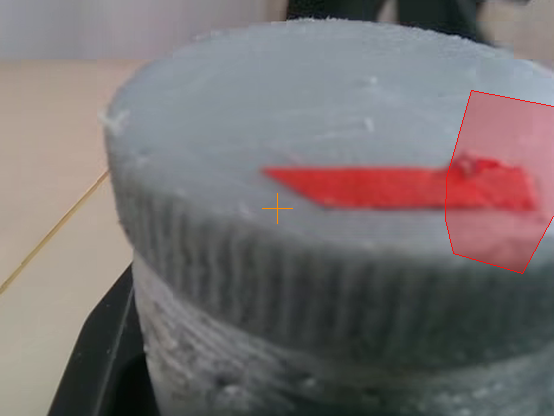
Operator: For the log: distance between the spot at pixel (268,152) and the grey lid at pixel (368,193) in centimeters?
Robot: 1.2 centimeters
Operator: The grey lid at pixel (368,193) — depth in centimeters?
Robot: 4.8 centimeters
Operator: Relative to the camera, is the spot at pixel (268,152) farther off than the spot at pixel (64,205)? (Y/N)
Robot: N
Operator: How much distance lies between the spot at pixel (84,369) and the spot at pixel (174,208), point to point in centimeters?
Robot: 3.0 centimeters
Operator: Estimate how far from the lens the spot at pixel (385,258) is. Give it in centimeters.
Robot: 4.4 centimeters
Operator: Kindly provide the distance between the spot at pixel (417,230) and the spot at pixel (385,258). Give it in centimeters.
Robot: 0.5 centimeters
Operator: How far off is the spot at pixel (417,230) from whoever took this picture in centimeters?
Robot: 4.6 centimeters
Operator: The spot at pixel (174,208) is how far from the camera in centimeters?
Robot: 4.8 centimeters
